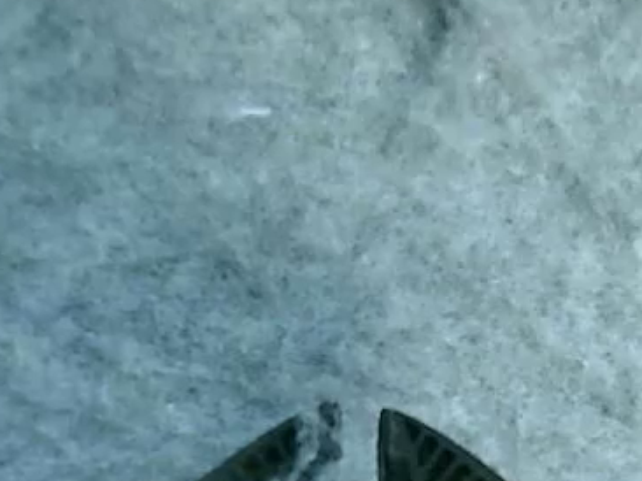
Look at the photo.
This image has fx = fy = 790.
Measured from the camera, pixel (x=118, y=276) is 13 centimeters away.
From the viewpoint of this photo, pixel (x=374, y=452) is 13 centimeters away.
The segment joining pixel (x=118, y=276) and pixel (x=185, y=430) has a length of 3 centimeters.
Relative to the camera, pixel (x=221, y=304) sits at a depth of 13 centimeters.
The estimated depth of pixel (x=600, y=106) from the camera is 14 centimeters.
